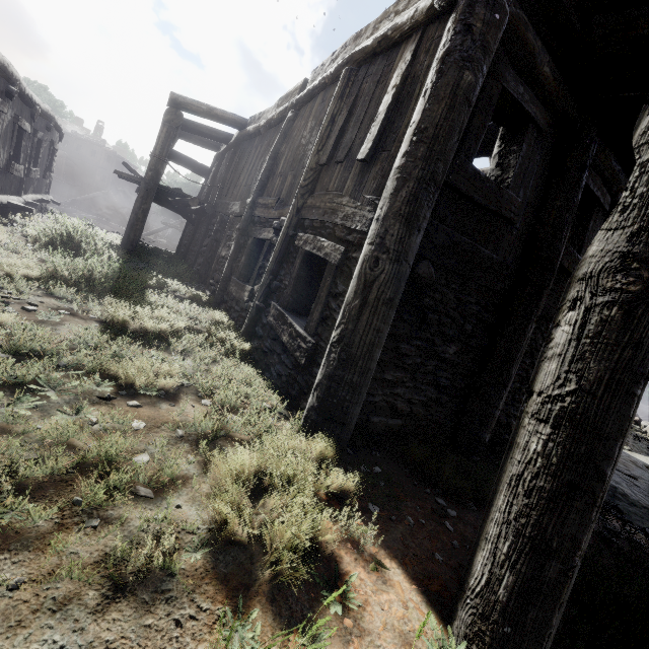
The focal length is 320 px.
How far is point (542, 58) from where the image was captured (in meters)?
3.81

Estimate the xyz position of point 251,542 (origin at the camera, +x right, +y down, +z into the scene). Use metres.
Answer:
(-0.43, 1.28, 1.92)

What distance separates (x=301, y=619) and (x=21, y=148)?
12.8 metres

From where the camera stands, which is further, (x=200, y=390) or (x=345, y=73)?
(x=345, y=73)

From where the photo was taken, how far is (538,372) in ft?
5.91

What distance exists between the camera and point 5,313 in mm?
3254

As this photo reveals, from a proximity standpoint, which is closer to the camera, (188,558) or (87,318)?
(188,558)

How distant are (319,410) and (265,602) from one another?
1764 millimetres

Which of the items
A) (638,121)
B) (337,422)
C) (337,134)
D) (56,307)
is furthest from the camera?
(337,134)

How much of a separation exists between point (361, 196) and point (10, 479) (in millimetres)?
3798

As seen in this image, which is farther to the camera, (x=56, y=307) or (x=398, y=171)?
(x=56, y=307)

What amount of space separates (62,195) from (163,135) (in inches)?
2118

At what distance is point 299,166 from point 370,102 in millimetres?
1868

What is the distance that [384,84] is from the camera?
13.9 ft

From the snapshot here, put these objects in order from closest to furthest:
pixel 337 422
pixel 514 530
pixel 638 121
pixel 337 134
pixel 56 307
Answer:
pixel 514 530, pixel 638 121, pixel 337 422, pixel 56 307, pixel 337 134

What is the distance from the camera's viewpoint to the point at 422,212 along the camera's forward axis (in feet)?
10.5

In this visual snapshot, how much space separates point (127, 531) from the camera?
1.71 meters

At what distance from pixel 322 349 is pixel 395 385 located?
108 centimetres

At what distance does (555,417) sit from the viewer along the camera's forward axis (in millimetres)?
1625

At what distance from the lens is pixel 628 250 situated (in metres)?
1.58

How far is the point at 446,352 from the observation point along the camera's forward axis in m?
4.33

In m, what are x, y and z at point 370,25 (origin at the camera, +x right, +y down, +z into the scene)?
(0.72, -4.69, 5.09)

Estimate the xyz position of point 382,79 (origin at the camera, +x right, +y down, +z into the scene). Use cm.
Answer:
(78, -326, 432)
